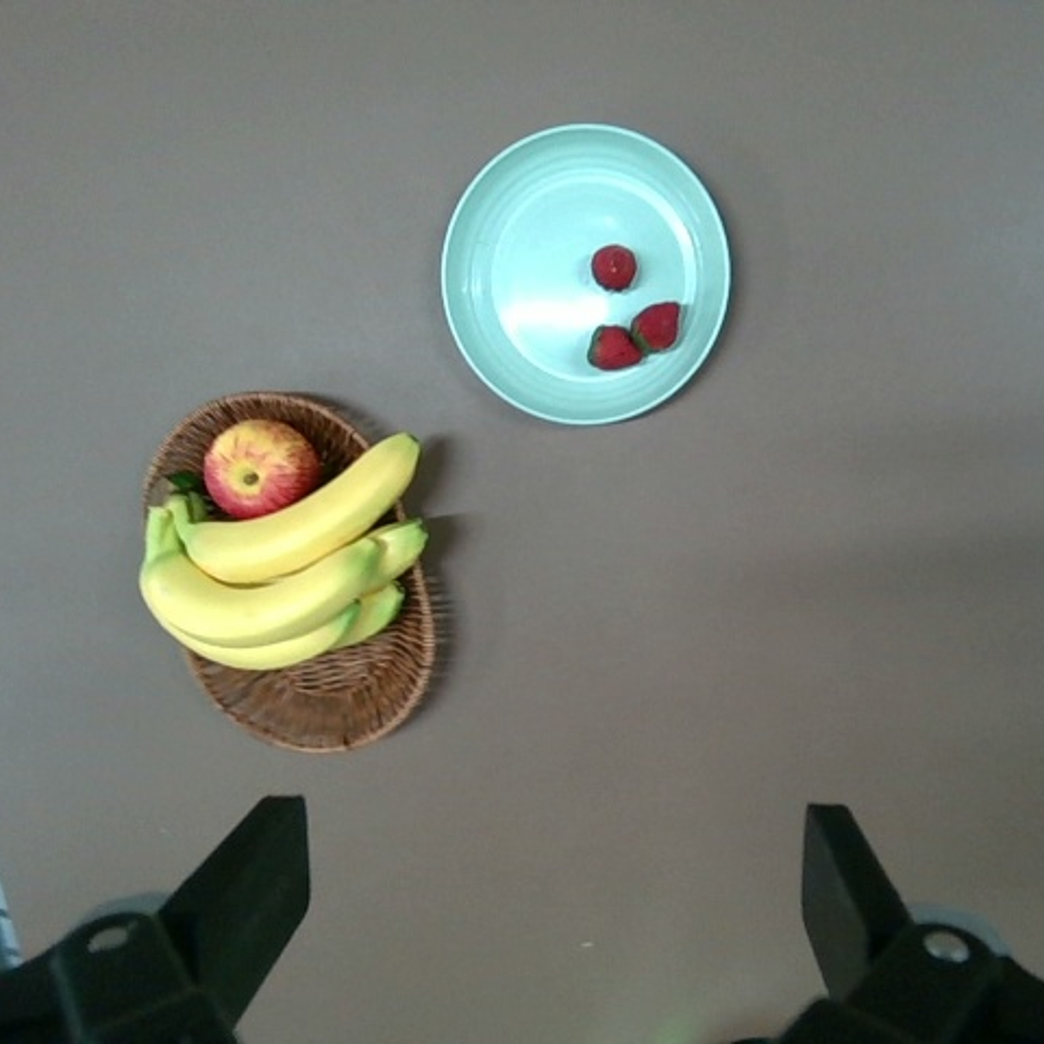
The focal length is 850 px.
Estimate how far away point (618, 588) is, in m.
0.635
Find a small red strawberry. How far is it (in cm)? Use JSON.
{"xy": [612, 346], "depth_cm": 57.7}
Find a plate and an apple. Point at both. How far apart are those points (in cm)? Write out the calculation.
Plate: pixel (573, 190), depth ≈ 58.0 cm
Apple: pixel (259, 462), depth ≈ 57.0 cm
Offset in the image plane ≈ 28.3 cm
Depth offset = 58.0 - 57.0 = 1.0 cm
Straight-line distance = sqrt(offset in the image plane^2 + depth offset^2) = sqrt(28.3^2 + 1.0^2) = 28.3 cm
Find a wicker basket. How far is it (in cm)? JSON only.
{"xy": [346, 697], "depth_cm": 66.1}
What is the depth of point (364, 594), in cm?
59.1
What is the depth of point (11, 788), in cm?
72.1
